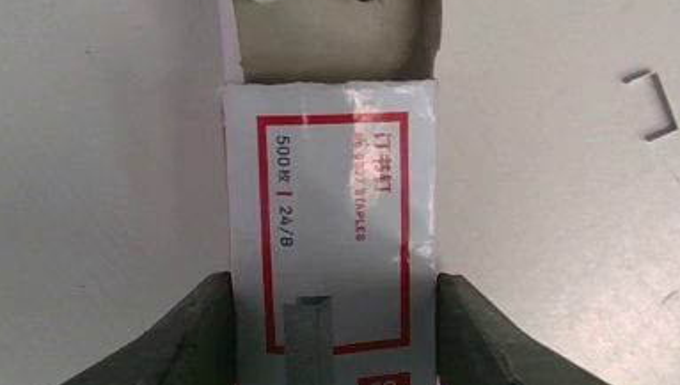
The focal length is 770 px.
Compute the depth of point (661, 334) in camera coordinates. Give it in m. 0.153 m
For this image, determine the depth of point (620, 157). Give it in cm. 15.1 cm
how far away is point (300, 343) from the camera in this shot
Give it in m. 0.134 m
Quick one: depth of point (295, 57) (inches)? 5.4 in
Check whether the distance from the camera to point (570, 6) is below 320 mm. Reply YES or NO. YES
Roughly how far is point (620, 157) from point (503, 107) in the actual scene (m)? 0.025 m
